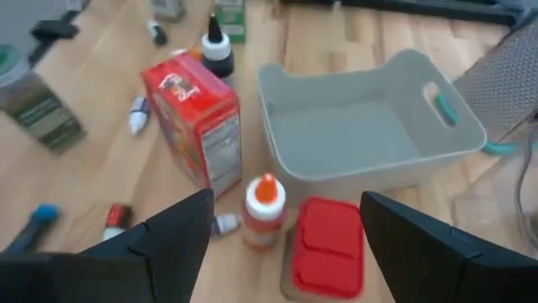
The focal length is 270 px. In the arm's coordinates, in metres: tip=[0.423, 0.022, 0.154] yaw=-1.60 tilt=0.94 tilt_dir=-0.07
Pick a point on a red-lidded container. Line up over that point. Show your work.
Red-lidded container: pixel (324, 255)
Spot straight below the gripper: (268, 273)
Gap right in the image: about 0.032 m
Gap up in the image: about -0.002 m
Image right, in the arm's axes = (cos(yaw), sin(yaw)) = (cos(-1.60), sin(-1.60)) = (-0.029, -1.000)
Image up, in the arm's axes = (-sin(yaw), cos(yaw)) = (1.000, -0.029)
Move = gap right * image right + gap up * image up = 0.032 * (-0.029, -1.000) + (-0.002) * (1.000, -0.029) = (-0.003, -0.032) m
Goal = tip + move = (0.423, 0.022) + (-0.003, -0.032) = (0.420, -0.010) m
Length of the move = sqrt((-0.003)^2 + (-0.032)^2) = 0.032 m
Already lined up (within 0.02 m)? 0.032 >= 0.02, so no
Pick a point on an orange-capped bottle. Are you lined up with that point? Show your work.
Orange-capped bottle: pixel (264, 210)
Spot straight below the gripper: (268, 273)
Gap right in the image: about -0.009 m
Gap up in the image: about 0.024 m
Image right, in the arm's axes = (cos(yaw), sin(yaw)) = (cos(-1.60), sin(-1.60)) = (-0.029, -1.000)
Image up, in the arm's axes = (-sin(yaw), cos(yaw)) = (1.000, -0.029)
Move = gap right * image right + gap up * image up = -0.009 * (-0.029, -1.000) + 0.024 * (1.000, -0.029) = (0.024, 0.008) m
Goal = tip + move = (0.423, 0.022) + (0.024, 0.008) = (0.447, 0.030) m
Length of the move = sqrt(0.024^2 + 0.008^2) = 0.025 m
Lined up (within 0.02 m)? 0.025 >= 0.02, so no
